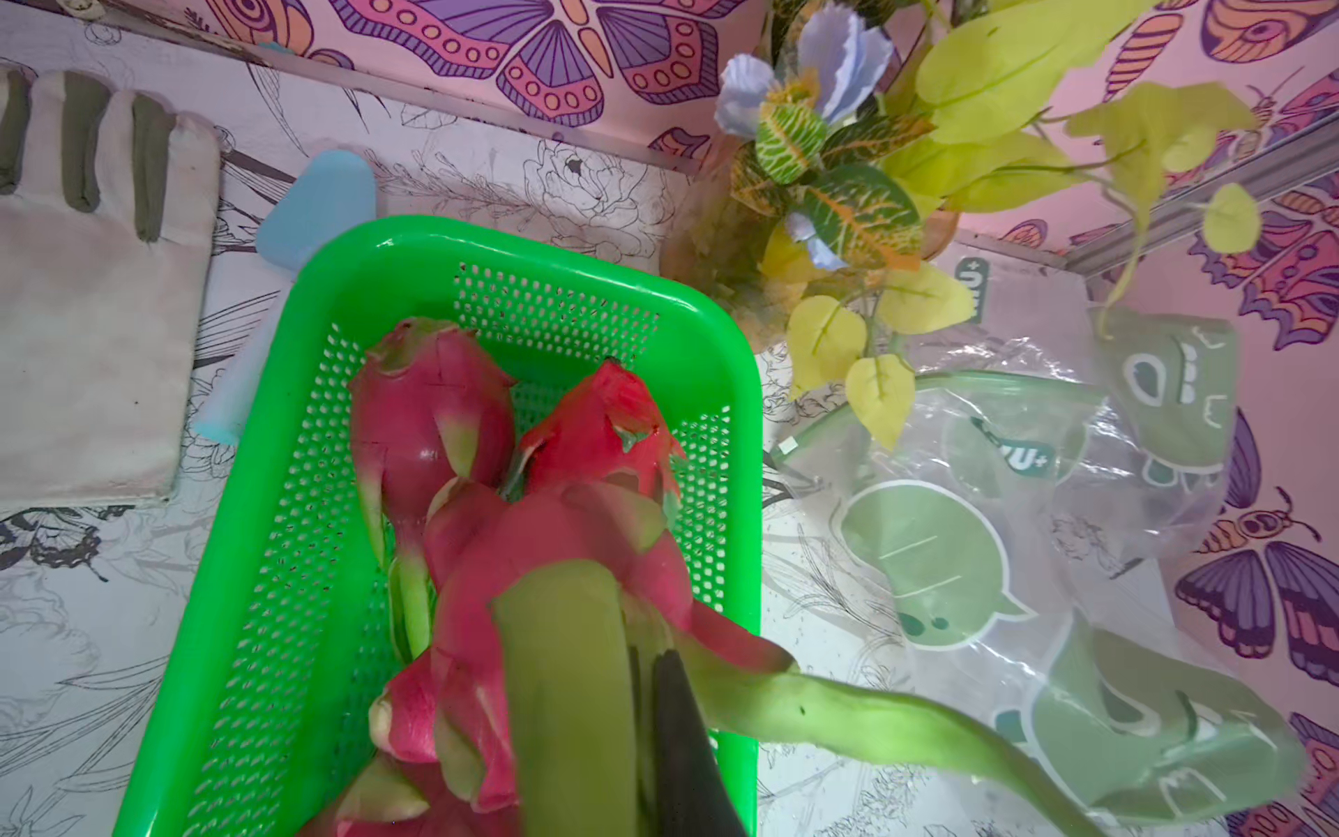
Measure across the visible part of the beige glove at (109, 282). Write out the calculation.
Physical size ≈ 25.3 cm
Edge pixels: (109, 95), (109, 503)
Apparent size = 503 - 95 = 408 px
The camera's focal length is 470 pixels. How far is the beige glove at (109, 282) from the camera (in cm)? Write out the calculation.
Depth = focal length · physical size / apparent size = 470 · 25.3 / 408 = 29.1 cm
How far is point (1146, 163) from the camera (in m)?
0.199
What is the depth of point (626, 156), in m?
0.446
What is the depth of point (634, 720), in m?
0.073
